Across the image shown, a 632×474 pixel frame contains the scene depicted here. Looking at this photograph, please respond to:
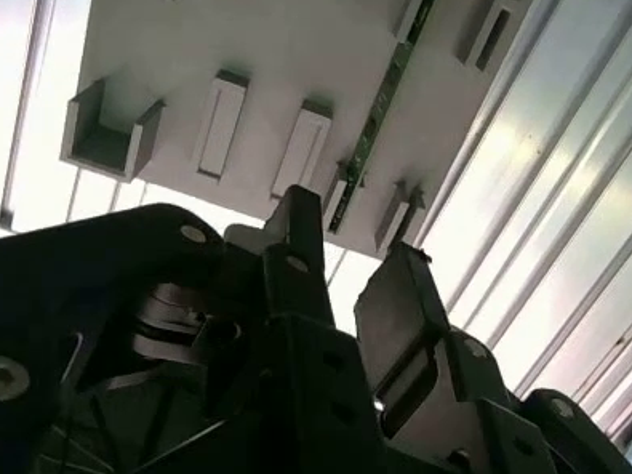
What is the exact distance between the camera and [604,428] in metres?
0.45

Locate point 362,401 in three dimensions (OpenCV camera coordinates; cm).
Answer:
(0.6, 2.3, 8.6)

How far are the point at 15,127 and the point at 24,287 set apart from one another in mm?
319

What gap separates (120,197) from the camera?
382 millimetres

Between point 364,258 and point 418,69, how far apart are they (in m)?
0.12

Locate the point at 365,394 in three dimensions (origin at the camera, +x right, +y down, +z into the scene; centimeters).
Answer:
(0.7, 2.2, 8.8)

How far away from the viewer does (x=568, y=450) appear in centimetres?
11.1

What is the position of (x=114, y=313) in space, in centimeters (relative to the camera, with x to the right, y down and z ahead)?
(-3.3, 1.3, 10.4)

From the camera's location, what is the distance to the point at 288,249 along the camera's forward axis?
0.12 metres

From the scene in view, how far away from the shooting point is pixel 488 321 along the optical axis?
41.2 centimetres

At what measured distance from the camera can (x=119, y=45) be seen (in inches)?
13.13

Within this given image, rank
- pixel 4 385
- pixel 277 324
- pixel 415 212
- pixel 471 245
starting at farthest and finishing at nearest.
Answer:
pixel 471 245, pixel 415 212, pixel 277 324, pixel 4 385

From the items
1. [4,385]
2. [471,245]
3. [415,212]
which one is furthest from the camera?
[471,245]

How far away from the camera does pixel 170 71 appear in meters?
0.34

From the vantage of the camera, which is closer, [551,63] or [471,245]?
[551,63]

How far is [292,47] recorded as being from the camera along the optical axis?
1.084ft

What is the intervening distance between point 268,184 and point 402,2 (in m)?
0.12

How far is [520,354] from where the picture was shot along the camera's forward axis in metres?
0.42

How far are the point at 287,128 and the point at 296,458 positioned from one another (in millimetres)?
289

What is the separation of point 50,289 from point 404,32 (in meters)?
0.25

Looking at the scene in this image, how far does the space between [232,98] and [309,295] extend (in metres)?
0.24

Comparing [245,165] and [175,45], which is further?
[245,165]

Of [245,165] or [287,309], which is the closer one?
[287,309]
